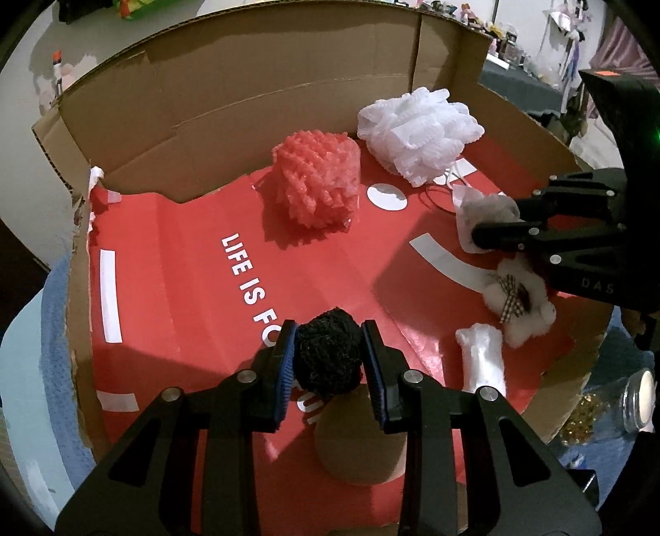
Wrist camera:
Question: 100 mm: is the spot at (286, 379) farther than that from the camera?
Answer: No

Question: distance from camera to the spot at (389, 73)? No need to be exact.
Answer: 173 mm

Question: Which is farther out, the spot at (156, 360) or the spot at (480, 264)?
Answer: The spot at (480, 264)

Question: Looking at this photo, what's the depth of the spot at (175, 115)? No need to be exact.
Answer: 123 mm

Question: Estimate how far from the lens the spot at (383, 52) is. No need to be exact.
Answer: 153 mm

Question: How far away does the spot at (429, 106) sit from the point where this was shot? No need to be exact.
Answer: 150 mm

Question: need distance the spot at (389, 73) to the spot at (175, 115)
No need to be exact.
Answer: 175 mm

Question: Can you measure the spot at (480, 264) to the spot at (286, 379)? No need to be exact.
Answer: 146 mm

